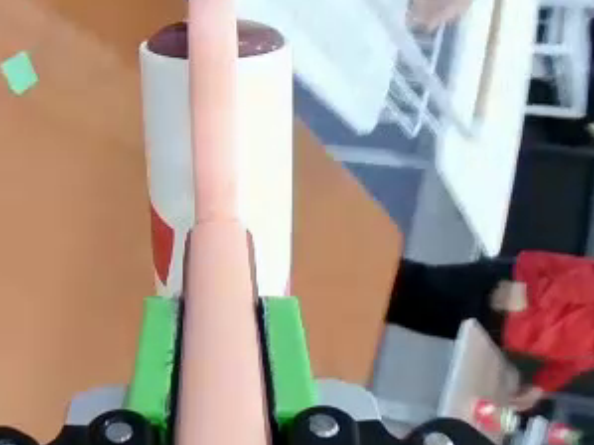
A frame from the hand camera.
Looking at this photo, what's the depth of the spot at pixel (x=549, y=334)? Answer: ~221.7 centimetres.
What's the camera's distance to the spot at pixel (x=267, y=134)? Answer: ~17.7 centimetres.
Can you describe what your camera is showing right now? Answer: A long pinkish object runs between my green-tipped gripper fingers, in front of a white cylinder with a dark top and red markings, over an orange-brown table in a cluttered room with someone in red in the background.
closer one? the point @ (x=215, y=128) / the spot at pixel (x=567, y=130) Answer: The point @ (x=215, y=128).
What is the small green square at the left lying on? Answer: The orange-brown table
